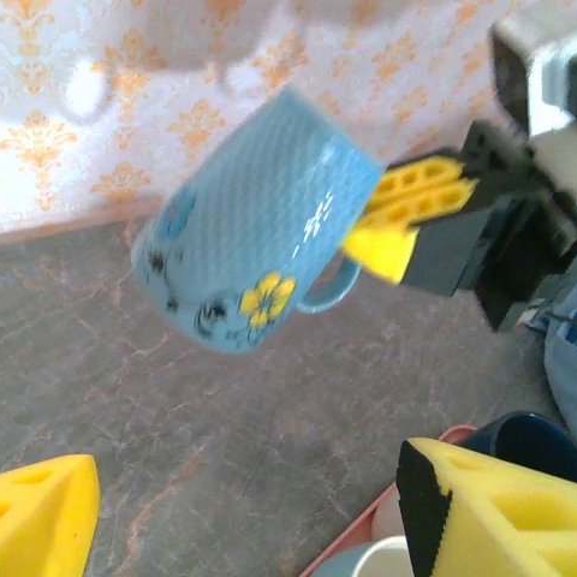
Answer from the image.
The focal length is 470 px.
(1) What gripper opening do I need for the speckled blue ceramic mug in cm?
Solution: ~10.6 cm
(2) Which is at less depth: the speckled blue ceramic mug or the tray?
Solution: the speckled blue ceramic mug
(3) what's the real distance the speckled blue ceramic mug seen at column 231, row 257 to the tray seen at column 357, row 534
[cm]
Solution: ~28.3 cm
